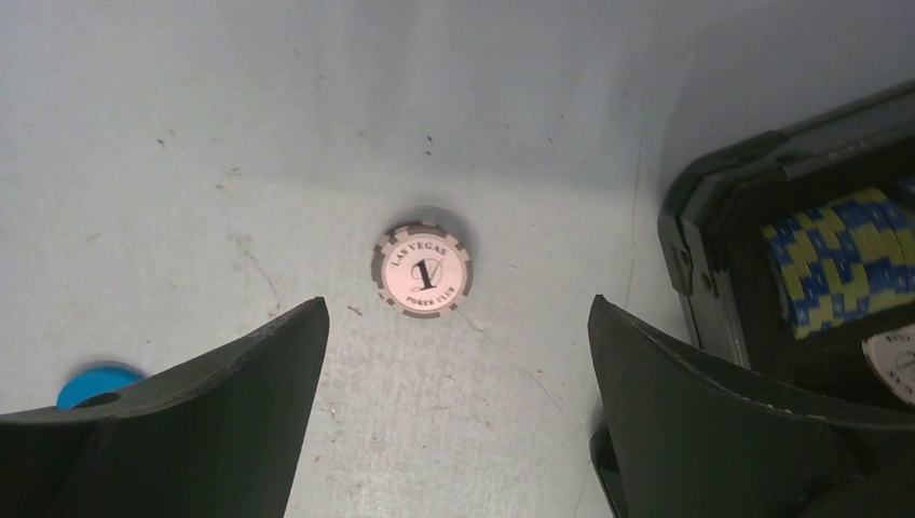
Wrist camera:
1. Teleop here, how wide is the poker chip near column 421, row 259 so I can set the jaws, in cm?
~4.2 centimetres.
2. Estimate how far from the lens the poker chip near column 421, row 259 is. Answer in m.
~0.191 metres.
